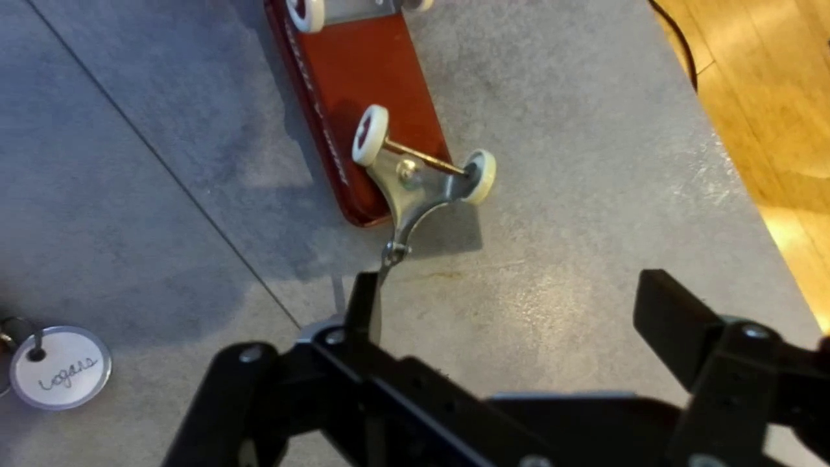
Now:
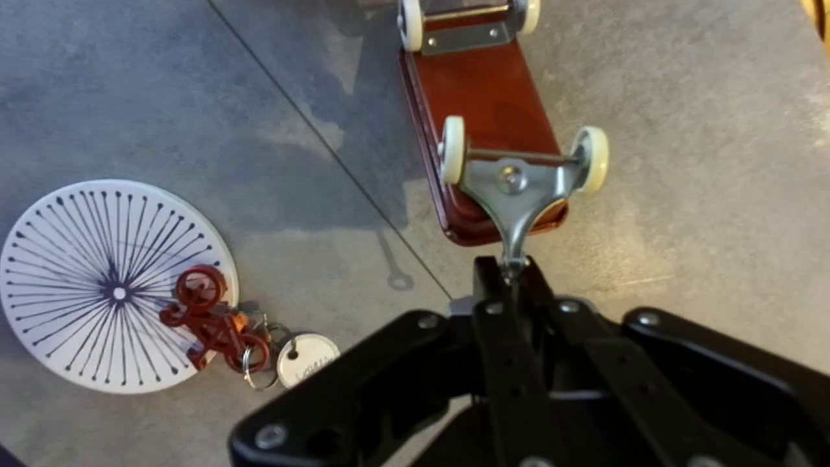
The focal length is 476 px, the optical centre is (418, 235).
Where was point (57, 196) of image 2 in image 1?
out of view
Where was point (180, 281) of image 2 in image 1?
out of view
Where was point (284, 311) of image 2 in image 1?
[29, 295]
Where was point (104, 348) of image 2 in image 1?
out of view
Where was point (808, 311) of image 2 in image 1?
hidden
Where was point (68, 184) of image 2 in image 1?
out of view
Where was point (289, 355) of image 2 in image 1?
[31, 355]
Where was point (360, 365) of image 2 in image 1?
on the gripper
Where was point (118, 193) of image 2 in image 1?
out of view
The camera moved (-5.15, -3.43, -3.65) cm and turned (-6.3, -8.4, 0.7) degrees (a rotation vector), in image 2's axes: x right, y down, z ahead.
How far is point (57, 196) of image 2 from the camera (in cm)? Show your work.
In image 1: out of view, so can't triangulate
Estimated depth ≈ 21.1 cm
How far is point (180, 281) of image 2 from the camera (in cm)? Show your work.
In image 1: out of view, so can't triangulate
Estimated depth ≈ 21.7 cm
